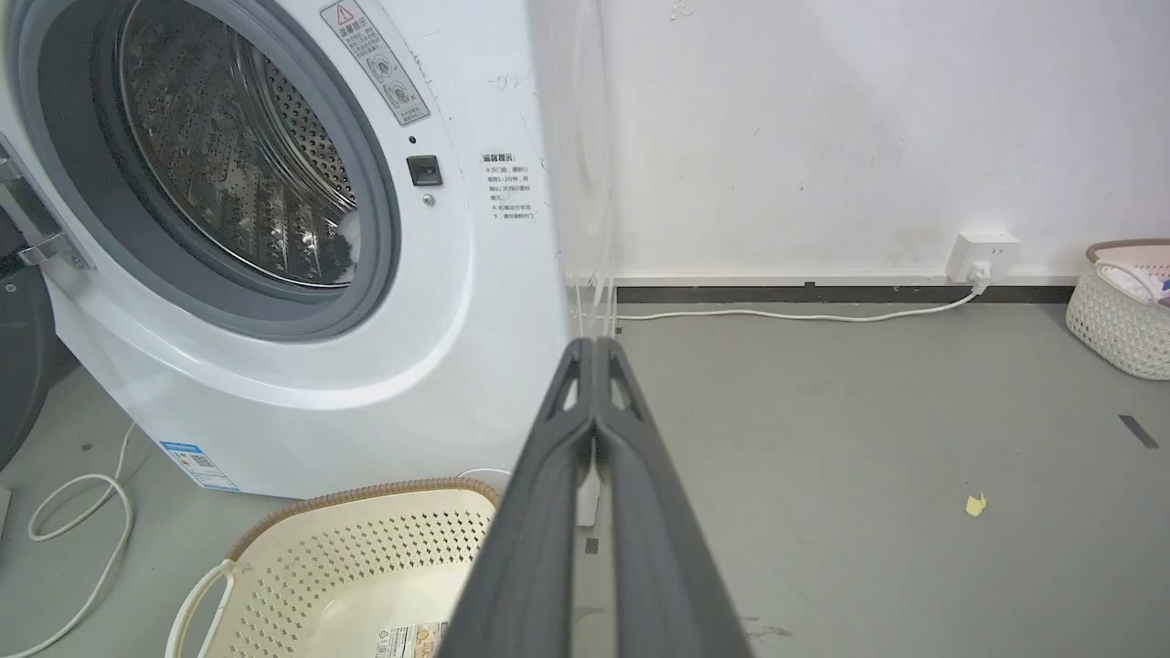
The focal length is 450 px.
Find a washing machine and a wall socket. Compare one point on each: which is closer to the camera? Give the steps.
Washing machine: pixel (314, 252), depth ≈ 61.9 cm
Wall socket: pixel (993, 248), depth ≈ 79.0 cm
Compare the depths: 61.9 < 79.0
Closer: washing machine
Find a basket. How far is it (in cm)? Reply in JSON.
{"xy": [347, 569], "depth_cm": 53.9}
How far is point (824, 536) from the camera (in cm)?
56.0
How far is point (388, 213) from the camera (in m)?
0.356
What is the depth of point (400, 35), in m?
0.263
